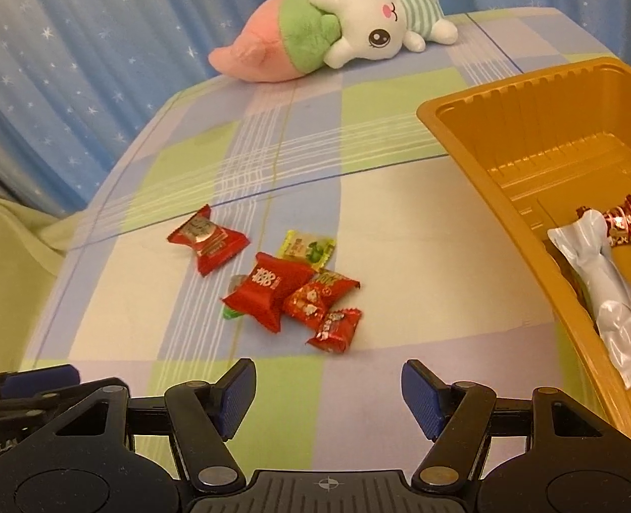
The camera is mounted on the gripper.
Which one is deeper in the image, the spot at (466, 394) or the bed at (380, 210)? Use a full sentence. Depth comparison of the bed at (380, 210) and the spot at (466, 394): the farther is the bed at (380, 210).
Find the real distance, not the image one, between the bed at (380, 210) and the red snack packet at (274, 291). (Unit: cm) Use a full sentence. The estimated distance from the red snack packet at (274, 291) to the bed at (380, 210) is 10.9cm.
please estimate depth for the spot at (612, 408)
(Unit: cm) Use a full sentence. Measured from the camera, the spot at (612, 408) is 10.0cm away.
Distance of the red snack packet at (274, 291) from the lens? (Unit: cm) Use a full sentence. The camera is separated from the red snack packet at (274, 291) by 25.3cm.
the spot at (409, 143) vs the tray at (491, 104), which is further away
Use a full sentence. Checking the spot at (409, 143) against the tray at (491, 104), the farther from the camera turns out to be the spot at (409, 143).
